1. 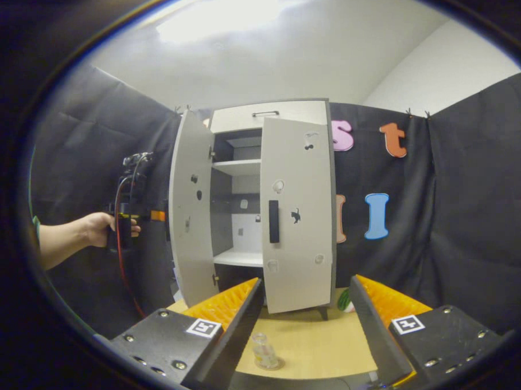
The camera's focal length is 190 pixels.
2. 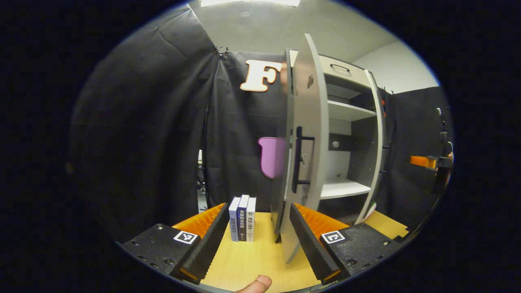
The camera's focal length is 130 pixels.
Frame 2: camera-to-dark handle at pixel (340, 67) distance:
42 cm
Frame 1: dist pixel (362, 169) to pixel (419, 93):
123 cm
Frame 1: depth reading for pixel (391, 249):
86 cm
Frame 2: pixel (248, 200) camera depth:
58 cm
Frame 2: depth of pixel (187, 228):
8 cm
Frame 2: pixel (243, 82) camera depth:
74 cm
